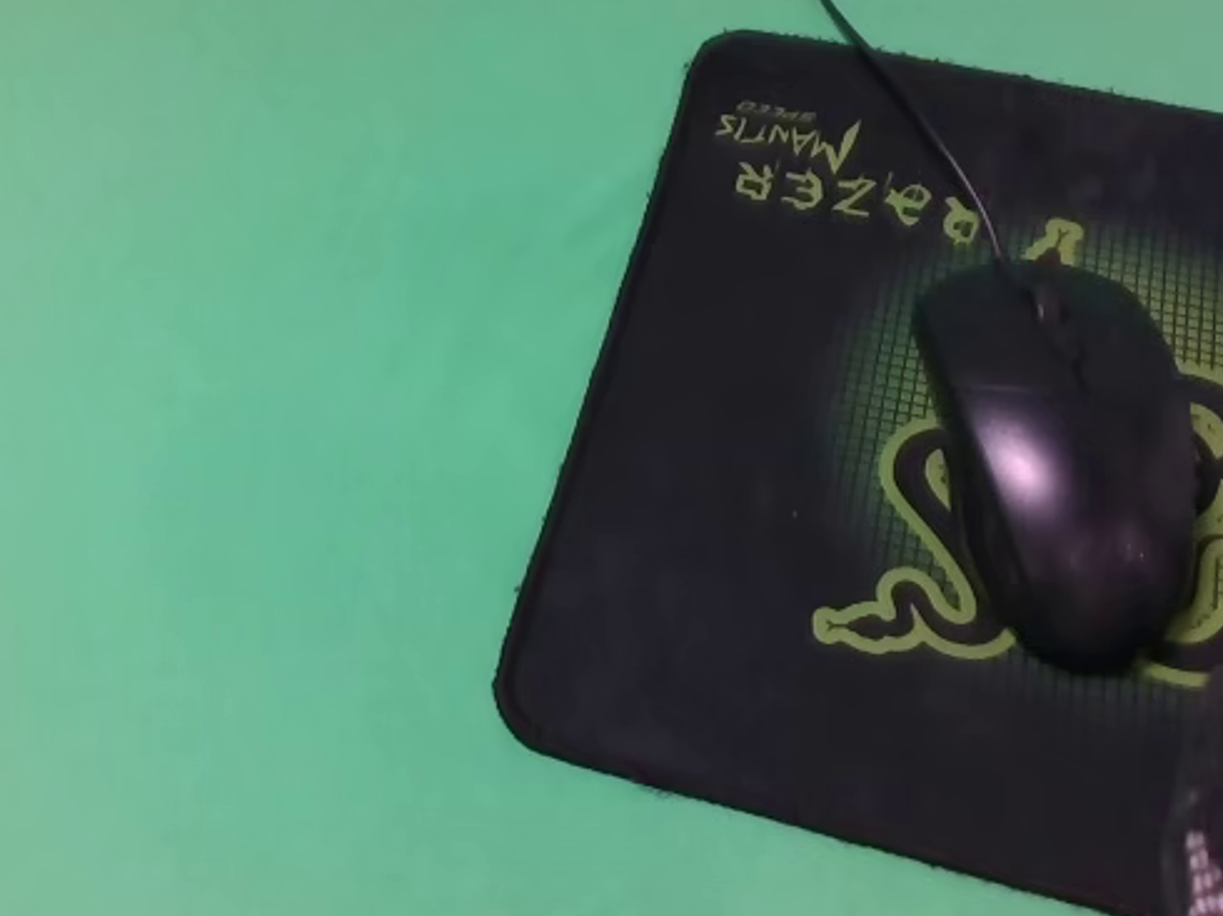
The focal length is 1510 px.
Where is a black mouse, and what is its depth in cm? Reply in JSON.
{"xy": [1052, 368], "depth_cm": 37.4}
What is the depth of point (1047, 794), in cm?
35.2
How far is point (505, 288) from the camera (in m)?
0.437
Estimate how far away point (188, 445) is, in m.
0.412
